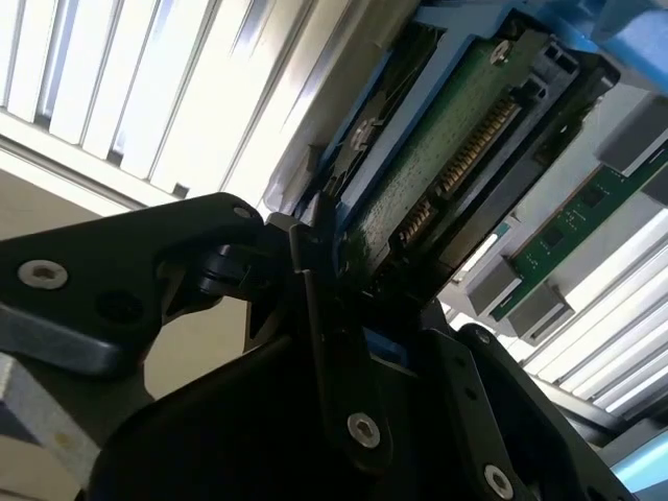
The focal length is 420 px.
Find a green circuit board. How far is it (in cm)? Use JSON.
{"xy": [609, 188], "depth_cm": 22.1}
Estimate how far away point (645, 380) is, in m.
0.326
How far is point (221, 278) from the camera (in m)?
0.106
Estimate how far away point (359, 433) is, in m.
0.066
